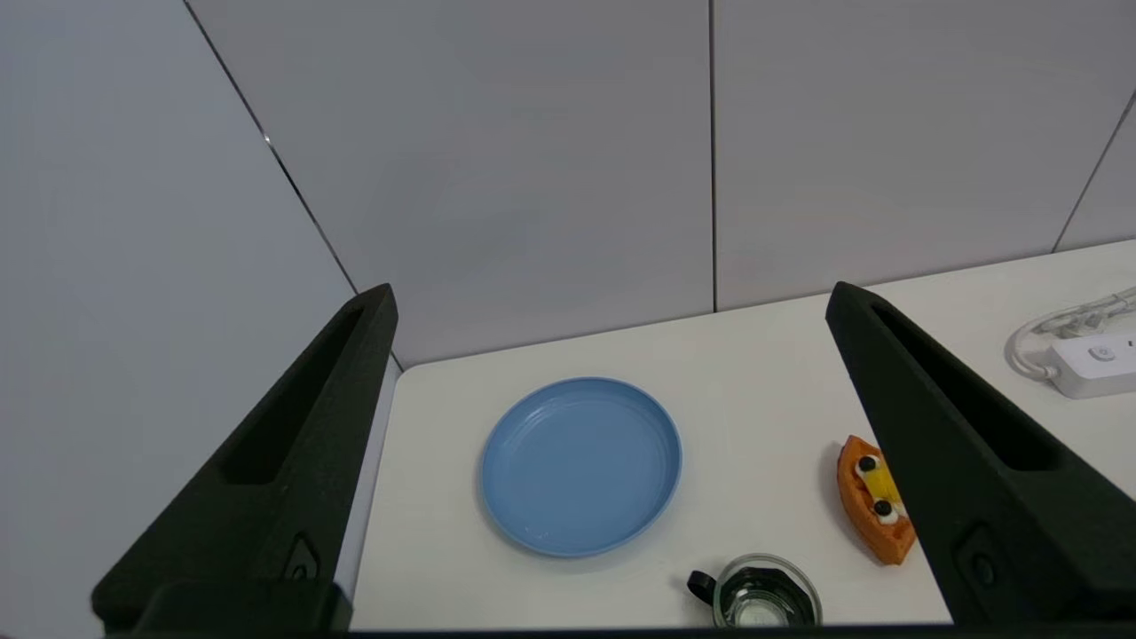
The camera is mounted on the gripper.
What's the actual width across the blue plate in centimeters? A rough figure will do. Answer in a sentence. The blue plate is approximately 20 cm in width.
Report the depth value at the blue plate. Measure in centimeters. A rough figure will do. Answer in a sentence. The distance between the lens and the blue plate is 58 cm.
